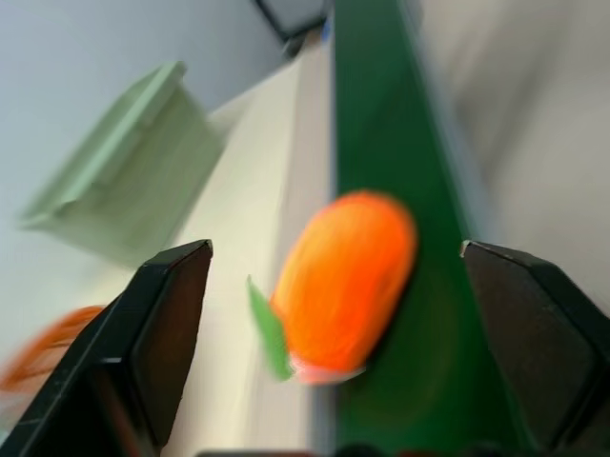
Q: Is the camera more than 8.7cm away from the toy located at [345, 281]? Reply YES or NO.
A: YES.
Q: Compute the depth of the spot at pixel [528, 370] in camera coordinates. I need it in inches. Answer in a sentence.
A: The distance between the lens and the spot at pixel [528, 370] is 2.9in.
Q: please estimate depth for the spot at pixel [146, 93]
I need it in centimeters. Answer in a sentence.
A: The estimated depth of the spot at pixel [146, 93] from the camera is 49.2cm.
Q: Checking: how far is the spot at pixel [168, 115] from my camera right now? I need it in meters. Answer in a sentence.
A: The estimated depth of the spot at pixel [168, 115] from the camera is 0.506m.
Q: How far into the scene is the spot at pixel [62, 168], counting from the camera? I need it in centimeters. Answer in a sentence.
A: The spot at pixel [62, 168] lies at roughly 51.5cm from the camera.
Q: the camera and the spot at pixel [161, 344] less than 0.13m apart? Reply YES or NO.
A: YES.
